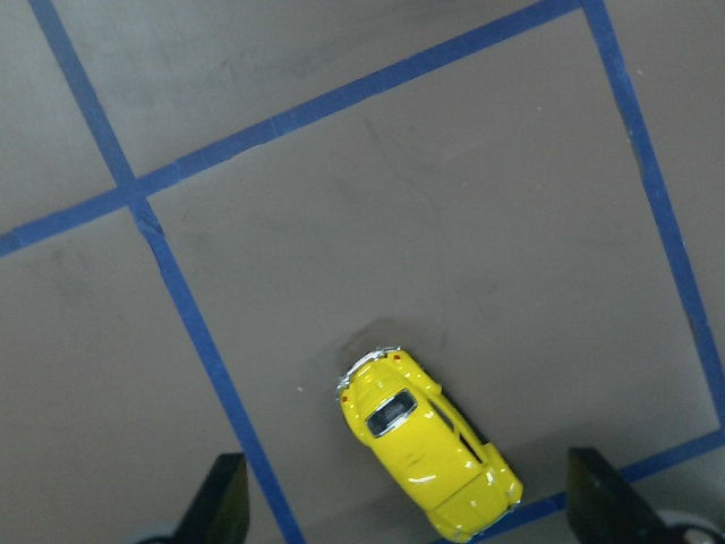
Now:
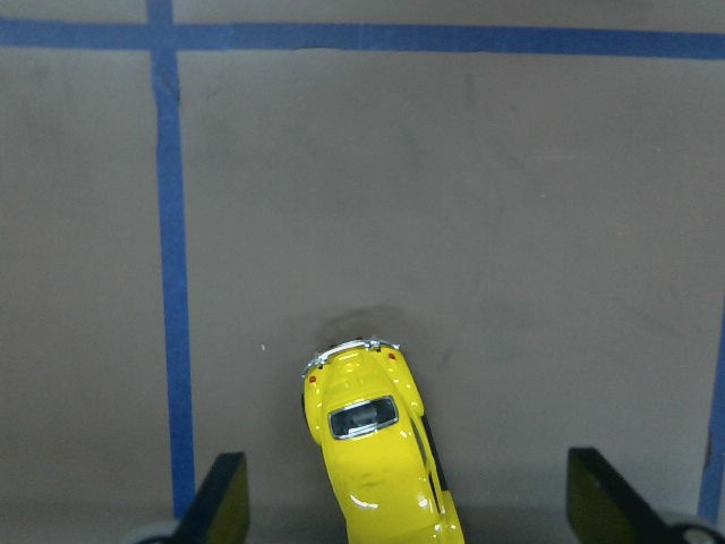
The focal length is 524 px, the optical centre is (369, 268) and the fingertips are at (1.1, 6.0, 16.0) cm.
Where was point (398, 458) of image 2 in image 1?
[428, 433]
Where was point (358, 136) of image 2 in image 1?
[304, 201]
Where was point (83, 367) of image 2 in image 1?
[173, 456]
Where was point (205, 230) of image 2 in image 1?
[221, 318]
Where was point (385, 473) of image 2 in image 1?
[423, 449]
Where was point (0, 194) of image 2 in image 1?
[63, 354]
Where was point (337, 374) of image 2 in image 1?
[360, 388]
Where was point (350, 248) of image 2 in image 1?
[334, 287]
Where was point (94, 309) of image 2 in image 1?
[164, 411]
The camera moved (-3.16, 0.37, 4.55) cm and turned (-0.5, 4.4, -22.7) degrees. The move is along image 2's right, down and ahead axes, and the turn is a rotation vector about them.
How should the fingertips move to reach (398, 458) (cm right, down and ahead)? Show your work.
In image 1: (428, 433)
Lens distortion: small
Without the rotation = (428, 433) rotated by (0.5, -4.4, 22.7) degrees = (322, 430)
Parallax in x = 322 - 398 = -76 px
Pixels from centre = 322 - 369 = -47 px
Depth = (focal length * move right - pixels from centre * move ahead) / parallax = (524 * (-3.16) - (-47) * 4.55) / (-76) = (-1655.84 - (-213.85)) / (-76) = -1441.99 / (-76) = 19.0 cm
Right of the camera = (x - centre x) * depth / focal length = (398 - 369) * 19.0 / 524 = 1.1 cm
Down from the camera = (y - centre y) * depth / focal length = (458 - 268) * 19.0 / 524 = 6.9 cm
Offset = (right, down, depth) - fingertips = (1.1, 6.9, 19.0) - (1.1, 6.0, 16.0) = (0.0, 0.9, 3.0) cm
Is that point where the fingertips would close? no
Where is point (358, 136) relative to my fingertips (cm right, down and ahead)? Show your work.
In image 1: (304, 201)
Lens distortion: small
Without the rotation = (304, 201) rotated by (0.5, -4.4, 22.7) degrees = (296, 168)
Parallax in x = 296 - 358 = -62 px
Pixels from centre = 296 - 369 = -73 px
Depth = (focal length * move right - pixels from centre * move ahead) / parallax = (524 * (-3.16) - (-73) * 4.55) / (-62) = (-1655.84 - (-332.15)) / (-62) = -1323.69 / (-62) = 21.3 cm
Right of the camera = (x - centre x) * depth / focal length = (358 - 369) * 21.3 / 524 = -0.4 cm
Down from the camera = (y - centre y) * depth / focal length = (136 - 268) * 21.3 / 524 = -5.4 cm
Offset = (right, down, depth) - fingertips = (-0.4, -5.4, 21.3) - (1.1, 6.0, 16.0) = (-1.5, -11.4, 5.3) cm
Is that point where the fingertips would close? no
